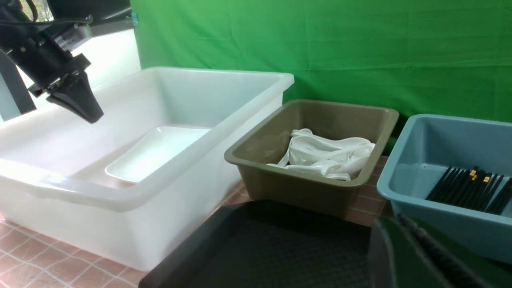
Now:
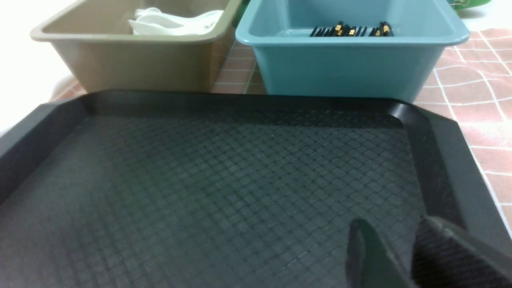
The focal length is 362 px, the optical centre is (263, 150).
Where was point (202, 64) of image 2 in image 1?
[344, 199]
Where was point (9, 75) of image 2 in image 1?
[207, 183]
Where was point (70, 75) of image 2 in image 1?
[239, 180]
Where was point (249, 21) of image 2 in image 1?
[389, 174]
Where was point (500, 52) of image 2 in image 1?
out of view
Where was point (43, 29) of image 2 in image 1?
[233, 152]
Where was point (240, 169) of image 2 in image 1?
out of view
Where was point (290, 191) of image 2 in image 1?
out of view
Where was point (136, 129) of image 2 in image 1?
[283, 240]
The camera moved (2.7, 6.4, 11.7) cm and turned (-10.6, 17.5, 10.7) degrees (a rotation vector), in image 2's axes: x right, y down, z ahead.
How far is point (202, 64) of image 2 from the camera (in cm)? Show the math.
In image 1: (344, 199)
Lens distortion: small
Without the rotation = (344, 199) rotated by (10.6, -17.5, -10.7) degrees = (233, 126)
Shift in y = 126 - 64 = 62 px
Pixels from centre = 126 - 150 = -24 px
Depth = (focal length * move down - pixels from centre * move ahead) / shift = (362 * 6.4 - (-24) * 11.7) / 62 = (2316.8 - (-280.8)) / 62 = 2597.6 / 62 = 41.9 cm
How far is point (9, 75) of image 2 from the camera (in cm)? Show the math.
In image 1: (207, 183)
Lens distortion: small
Without the rotation = (207, 183) rotated by (10.6, -17.5, -10.7) degrees = (86, 138)
Shift in x = 86 - 9 = 77 px
Pixels from centre = 86 - 263 = -177 px
Depth = (focal length * move right - pixels from centre * move ahead) / shift = (362 * 2.7 - (-177) * 11.7) / 77 = (977.4 - (-2070.9)) / 77 = 3048.3 / 77 = 39.6 cm
